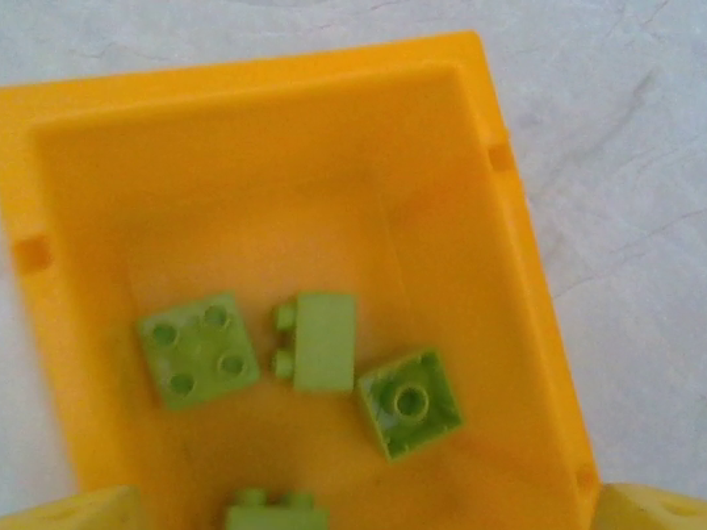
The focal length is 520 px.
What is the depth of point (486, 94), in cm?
13.5
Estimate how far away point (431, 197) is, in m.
0.164
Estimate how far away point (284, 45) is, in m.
0.199
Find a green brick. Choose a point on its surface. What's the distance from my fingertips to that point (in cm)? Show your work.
Where the fingertips would meet: at (368, 512), depth ≈ 9.3 cm
Green brick: at (195, 342), depth ≈ 16.4 cm
Ahead = object depth − fingertip depth = 16.4 − 9.3 = 7.1 cm
Right of the fingertips ≈ -5.5 cm
Down from the fingertips ≈ -2.7 cm
Distance = √(ahead² + right² + down²) = √(7.1² + (-5.5)² + (-2.7)²) = 9.4 cm
